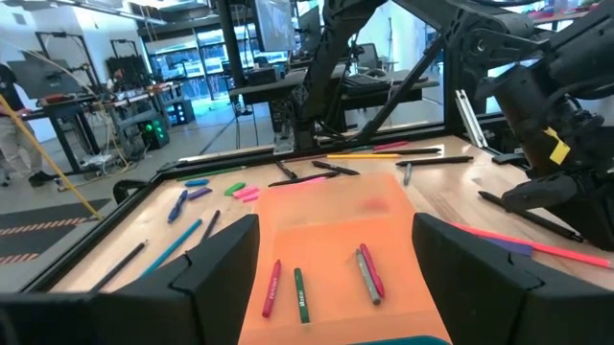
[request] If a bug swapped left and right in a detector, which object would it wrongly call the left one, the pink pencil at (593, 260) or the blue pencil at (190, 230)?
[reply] the pink pencil
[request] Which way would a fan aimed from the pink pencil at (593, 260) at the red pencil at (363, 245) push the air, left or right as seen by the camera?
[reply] left
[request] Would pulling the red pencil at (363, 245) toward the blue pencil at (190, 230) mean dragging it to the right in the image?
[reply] no
